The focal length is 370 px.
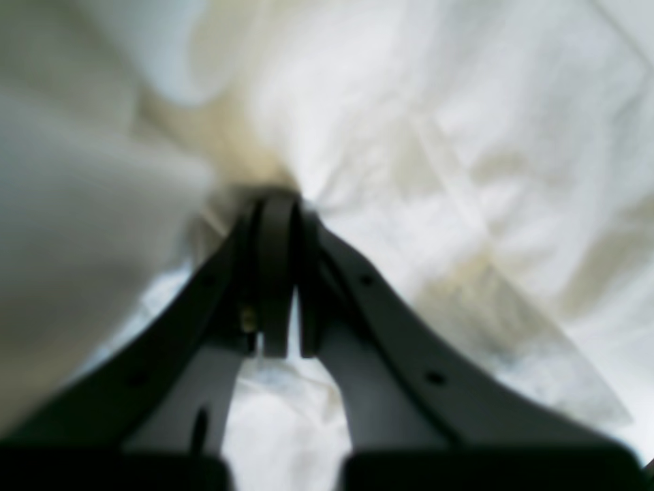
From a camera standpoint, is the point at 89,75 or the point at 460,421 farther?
the point at 89,75

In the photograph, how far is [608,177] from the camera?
171 mm

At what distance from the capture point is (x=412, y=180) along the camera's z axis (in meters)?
0.143

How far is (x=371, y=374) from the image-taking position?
0.226 feet

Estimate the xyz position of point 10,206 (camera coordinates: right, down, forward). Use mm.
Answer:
(-95, -12, 102)

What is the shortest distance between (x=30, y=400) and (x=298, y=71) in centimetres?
15.5

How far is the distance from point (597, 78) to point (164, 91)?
0.154 metres

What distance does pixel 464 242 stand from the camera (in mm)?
164

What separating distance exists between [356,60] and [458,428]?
106mm

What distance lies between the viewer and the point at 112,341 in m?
0.130

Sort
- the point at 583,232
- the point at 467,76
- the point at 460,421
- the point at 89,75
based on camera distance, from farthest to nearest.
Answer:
1. the point at 583,232
2. the point at 467,76
3. the point at 89,75
4. the point at 460,421

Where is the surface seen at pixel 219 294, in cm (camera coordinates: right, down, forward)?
(-2.3, 1.0, 7.7)

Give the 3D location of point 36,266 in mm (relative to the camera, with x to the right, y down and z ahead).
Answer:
(-95, 7, 112)

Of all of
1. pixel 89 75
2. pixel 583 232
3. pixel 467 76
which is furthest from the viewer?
pixel 583 232

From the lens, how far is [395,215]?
148mm

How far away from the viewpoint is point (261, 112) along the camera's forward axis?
116mm

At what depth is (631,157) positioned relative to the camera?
6.68 inches

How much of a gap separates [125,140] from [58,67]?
2.4cm

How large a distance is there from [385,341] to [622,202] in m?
0.170

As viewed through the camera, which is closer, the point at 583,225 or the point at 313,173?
the point at 313,173

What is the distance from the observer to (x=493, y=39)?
0.129 metres

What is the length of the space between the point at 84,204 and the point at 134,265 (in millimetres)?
26

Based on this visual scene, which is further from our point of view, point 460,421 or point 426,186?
point 426,186
